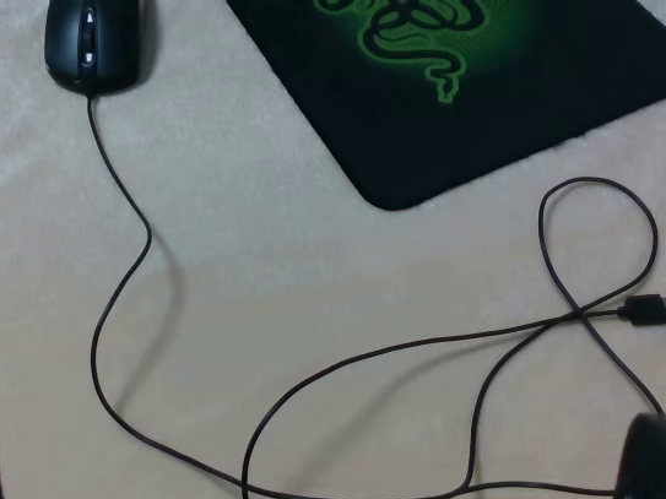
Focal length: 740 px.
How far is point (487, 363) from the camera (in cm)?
37.0
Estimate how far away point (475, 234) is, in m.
0.41
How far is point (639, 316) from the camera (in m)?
0.38
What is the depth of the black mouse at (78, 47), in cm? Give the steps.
Actual size: about 5.7 cm
Endpoints: (44, 47), (139, 47)
Size in the image = 139 - 44 = 95 px
Depth = focal length * actual size / size in the image = 740 * 5.7 / 95 = 44.4 cm
